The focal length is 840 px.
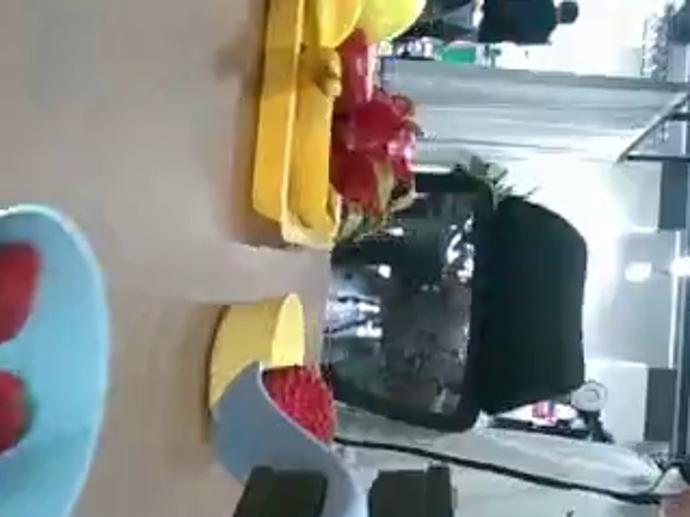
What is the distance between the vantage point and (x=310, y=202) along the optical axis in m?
0.747

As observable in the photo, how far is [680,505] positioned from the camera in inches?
52.86

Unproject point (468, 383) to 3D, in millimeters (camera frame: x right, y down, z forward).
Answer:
(232, 233, 1551)

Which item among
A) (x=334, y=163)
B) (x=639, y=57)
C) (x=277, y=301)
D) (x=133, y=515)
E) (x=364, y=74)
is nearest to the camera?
(x=133, y=515)

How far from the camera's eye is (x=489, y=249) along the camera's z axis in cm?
160.4

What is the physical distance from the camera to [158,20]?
460mm

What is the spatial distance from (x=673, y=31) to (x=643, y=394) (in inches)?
113.87

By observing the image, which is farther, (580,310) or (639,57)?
(639,57)

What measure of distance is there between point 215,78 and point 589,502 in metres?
1.102

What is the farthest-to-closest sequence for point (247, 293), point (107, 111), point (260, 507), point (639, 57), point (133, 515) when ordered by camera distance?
point (639, 57) → point (247, 293) → point (133, 515) → point (107, 111) → point (260, 507)

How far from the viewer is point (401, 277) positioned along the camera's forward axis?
540.7 cm

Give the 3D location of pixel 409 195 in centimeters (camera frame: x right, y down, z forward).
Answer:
(6.2, -5.9, 78.0)

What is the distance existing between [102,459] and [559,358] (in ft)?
3.963

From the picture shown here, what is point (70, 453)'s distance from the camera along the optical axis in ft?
0.991

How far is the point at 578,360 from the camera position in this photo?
153.0 centimetres

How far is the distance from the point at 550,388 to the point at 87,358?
51.47 inches

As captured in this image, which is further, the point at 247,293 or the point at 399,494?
the point at 247,293

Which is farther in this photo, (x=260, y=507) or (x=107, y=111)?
(x=107, y=111)

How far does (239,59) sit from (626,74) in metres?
6.298

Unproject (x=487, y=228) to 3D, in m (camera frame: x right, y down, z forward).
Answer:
(0.280, -0.059, 1.617)

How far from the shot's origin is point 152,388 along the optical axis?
0.493 meters

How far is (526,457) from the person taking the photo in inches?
57.42

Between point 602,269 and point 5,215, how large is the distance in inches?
270.34
